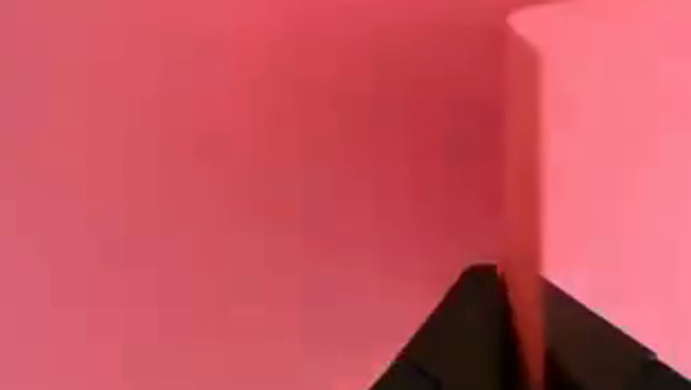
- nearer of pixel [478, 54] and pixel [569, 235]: Pixel [569, 235].
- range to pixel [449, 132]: 27.3 cm.
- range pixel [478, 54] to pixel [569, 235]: 8.1 cm.
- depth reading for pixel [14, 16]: 18.2 cm.
